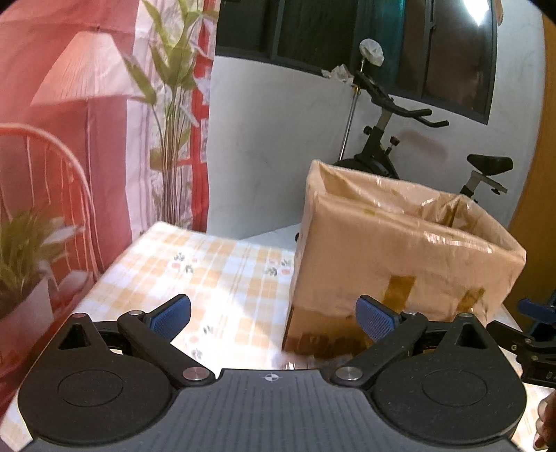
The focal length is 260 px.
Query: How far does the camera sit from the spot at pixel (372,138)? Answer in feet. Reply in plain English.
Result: 4.1 feet, roughly.
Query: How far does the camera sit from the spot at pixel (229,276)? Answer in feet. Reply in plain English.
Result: 1.5 feet, roughly.
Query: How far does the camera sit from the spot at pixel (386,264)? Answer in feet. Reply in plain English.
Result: 0.8 feet, roughly.
